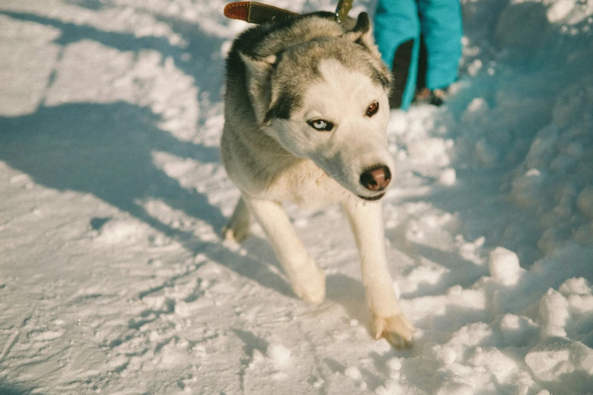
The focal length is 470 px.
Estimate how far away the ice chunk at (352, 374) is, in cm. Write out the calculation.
Edges: (344, 373), (361, 373)
True span ~ 8.0 cm
Span in pixels = 361 - 344 = 17 px
Depth = focal length * true span / span in pixels = 470 * 8.0 / 17 = 221.2 cm
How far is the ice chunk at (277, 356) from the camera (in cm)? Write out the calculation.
Edges: (266, 353), (291, 353)
True span ~ 12.2 cm
Span in pixels = 291 - 266 = 25 px
Depth = focal length * true span / span in pixels = 470 * 12.2 / 25 = 229.4 cm
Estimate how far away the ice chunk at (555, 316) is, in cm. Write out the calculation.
Edges: (552, 288), (554, 337)
True span ~ 23.1 cm
Span in pixels = sqrt((554 - 552)**2 + (337 - 288)**2) = 49 px
Depth = focal length * true span / span in pixels = 470 * 23.1 / 49 = 221.6 cm
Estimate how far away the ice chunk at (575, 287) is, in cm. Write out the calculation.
Edges: (557, 289), (592, 287)
True span ~ 17.7 cm
Span in pixels = sqrt((592 - 557)**2 + (289 - 287)**2) = 35 px
Depth = focal length * true span / span in pixels = 470 * 17.7 / 35 = 237.7 cm
